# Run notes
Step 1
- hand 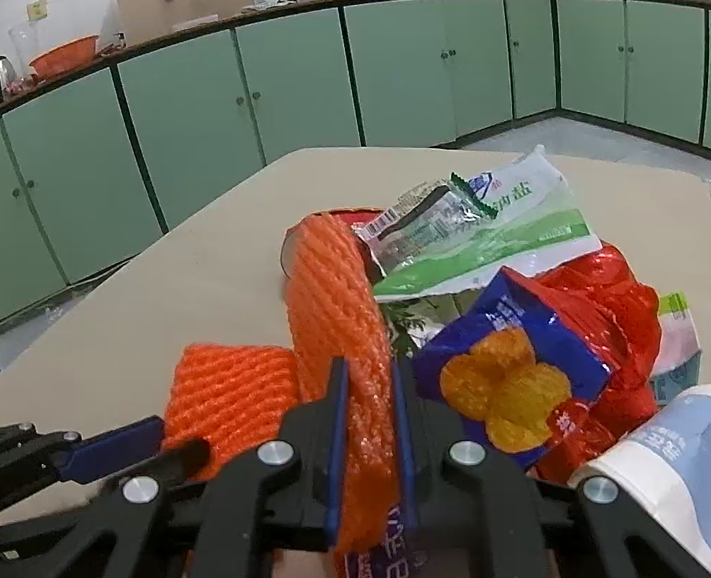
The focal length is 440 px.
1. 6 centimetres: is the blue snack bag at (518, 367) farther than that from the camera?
Yes
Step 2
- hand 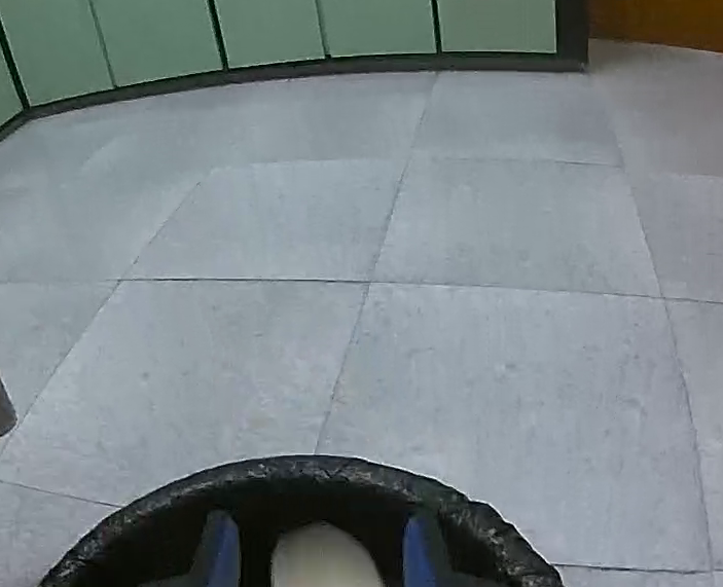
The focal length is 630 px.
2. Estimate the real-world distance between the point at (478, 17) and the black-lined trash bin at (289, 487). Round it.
A straight line from the point at (478, 17) to the black-lined trash bin at (289, 487) would be 176 centimetres long.
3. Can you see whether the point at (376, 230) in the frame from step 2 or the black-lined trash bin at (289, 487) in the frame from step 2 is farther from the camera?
Seen from the camera, of the point at (376, 230) in the frame from step 2 and the black-lined trash bin at (289, 487) in the frame from step 2 the further one is the point at (376, 230) in the frame from step 2.
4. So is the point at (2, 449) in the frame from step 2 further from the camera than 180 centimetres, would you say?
No
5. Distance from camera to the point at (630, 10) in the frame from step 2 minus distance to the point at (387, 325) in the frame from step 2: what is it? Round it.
The depth of the point at (630, 10) in the frame from step 2 exceeds that of the point at (387, 325) in the frame from step 2 by 113 centimetres.
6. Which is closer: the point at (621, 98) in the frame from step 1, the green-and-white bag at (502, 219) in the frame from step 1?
Depth-wise, of the point at (621, 98) in the frame from step 1 and the green-and-white bag at (502, 219) in the frame from step 1, the nearer is the green-and-white bag at (502, 219) in the frame from step 1.
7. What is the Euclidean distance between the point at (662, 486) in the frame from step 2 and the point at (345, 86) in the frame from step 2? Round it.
The vector from the point at (662, 486) in the frame from step 2 to the point at (345, 86) in the frame from step 2 has a length of 156 centimetres.
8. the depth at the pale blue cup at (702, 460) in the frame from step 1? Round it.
The camera is separated from the pale blue cup at (702, 460) in the frame from step 1 by 10 centimetres.
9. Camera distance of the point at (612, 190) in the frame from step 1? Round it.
The image puts the point at (612, 190) in the frame from step 1 at a depth of 35 centimetres.
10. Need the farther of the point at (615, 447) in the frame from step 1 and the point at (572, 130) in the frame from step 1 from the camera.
From the camera's viewpoint, the farther of the point at (615, 447) in the frame from step 1 and the point at (572, 130) in the frame from step 1 is the point at (572, 130) in the frame from step 1.
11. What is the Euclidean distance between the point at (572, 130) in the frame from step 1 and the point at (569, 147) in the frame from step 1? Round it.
The real-world distance between the point at (572, 130) in the frame from step 1 and the point at (569, 147) in the frame from step 1 is approximately 30 centimetres.
